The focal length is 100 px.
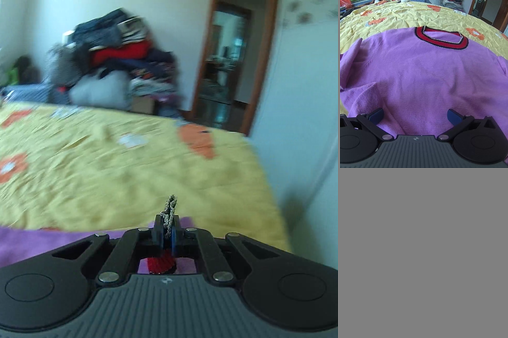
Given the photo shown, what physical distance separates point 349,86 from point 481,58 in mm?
351

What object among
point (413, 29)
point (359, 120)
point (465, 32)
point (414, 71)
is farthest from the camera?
point (465, 32)

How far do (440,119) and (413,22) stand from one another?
346 millimetres

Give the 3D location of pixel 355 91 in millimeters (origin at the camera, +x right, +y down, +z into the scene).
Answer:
(-125, 13, 142)

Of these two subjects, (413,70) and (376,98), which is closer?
(376,98)

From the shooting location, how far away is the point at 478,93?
0.596 ft

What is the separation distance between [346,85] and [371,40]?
0.154 metres

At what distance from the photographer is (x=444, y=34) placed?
26.9cm

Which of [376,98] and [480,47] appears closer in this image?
[376,98]

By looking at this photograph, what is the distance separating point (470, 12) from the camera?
167.2 centimetres

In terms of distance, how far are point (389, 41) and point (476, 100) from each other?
255 millimetres

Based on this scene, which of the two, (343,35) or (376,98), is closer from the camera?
(376,98)

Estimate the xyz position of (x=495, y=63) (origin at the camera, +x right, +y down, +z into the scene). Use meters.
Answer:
(0.238, -0.069, 0.249)

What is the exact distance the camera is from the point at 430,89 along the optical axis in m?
0.179

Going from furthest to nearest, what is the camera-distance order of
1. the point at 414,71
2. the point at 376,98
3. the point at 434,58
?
the point at 434,58 → the point at 414,71 → the point at 376,98

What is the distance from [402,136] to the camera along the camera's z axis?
59mm

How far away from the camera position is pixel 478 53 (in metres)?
0.257

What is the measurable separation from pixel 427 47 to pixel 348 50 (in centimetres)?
24.1

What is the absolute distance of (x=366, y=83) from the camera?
16.8 centimetres

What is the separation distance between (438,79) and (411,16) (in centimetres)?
33.7

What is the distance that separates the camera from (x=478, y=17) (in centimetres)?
265.9

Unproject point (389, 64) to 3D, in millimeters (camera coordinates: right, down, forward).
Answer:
(-75, -43, 197)

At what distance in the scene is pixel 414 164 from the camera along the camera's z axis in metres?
0.036
